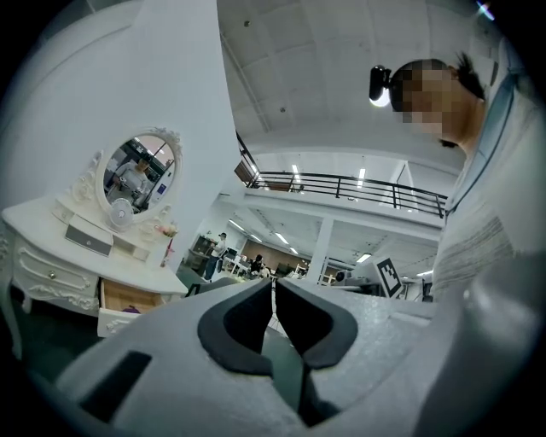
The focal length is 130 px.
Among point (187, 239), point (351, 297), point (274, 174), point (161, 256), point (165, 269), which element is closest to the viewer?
point (351, 297)

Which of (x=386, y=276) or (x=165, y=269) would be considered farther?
(x=165, y=269)

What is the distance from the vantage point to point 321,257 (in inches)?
90.73

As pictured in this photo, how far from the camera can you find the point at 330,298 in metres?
0.07

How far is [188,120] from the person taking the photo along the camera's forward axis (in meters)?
0.76

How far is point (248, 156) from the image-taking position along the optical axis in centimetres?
382.8

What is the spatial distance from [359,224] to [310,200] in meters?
1.22

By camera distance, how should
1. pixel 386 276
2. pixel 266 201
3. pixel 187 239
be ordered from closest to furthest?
1. pixel 386 276
2. pixel 187 239
3. pixel 266 201

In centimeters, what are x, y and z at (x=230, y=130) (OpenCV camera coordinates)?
(-44.7, -90.4, 117.6)

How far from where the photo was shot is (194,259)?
3908mm

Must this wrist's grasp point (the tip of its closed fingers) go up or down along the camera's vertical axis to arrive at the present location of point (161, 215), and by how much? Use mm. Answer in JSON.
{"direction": "up", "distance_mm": 55}

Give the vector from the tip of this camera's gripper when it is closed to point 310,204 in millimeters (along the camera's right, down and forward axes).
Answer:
(864, -324, 2865)

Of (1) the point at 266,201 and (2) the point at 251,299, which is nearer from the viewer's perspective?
(2) the point at 251,299

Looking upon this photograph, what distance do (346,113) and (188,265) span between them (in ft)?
23.99

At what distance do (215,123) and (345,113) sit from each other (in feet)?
14.55

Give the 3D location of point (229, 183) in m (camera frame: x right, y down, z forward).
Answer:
(-1.257, -0.952, 3.573)

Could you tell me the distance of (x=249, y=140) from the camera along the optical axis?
539.7 cm

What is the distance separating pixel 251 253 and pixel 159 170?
17.933 ft

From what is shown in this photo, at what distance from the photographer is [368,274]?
0.16m

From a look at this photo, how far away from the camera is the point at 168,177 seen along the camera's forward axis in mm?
780

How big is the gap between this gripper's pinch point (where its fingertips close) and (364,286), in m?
0.14

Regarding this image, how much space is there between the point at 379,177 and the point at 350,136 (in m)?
2.05

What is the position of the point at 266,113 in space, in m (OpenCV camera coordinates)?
(-0.260, -4.002, 4.278)

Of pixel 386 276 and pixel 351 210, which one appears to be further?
pixel 351 210

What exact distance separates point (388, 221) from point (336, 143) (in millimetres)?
2983

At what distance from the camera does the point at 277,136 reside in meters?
4.79

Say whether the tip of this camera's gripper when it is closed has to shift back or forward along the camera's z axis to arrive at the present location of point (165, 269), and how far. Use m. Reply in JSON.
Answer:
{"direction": "forward", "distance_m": 0.593}
